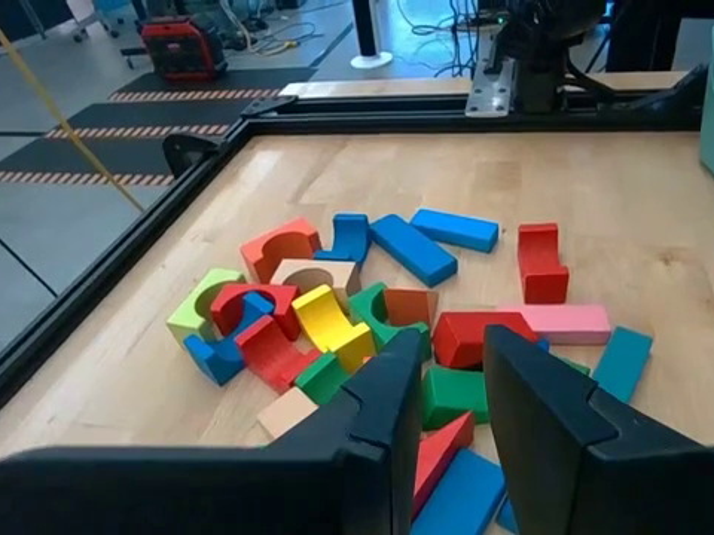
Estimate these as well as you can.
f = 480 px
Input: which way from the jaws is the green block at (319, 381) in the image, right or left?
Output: Left.
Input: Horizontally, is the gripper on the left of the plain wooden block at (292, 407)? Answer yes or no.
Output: No.
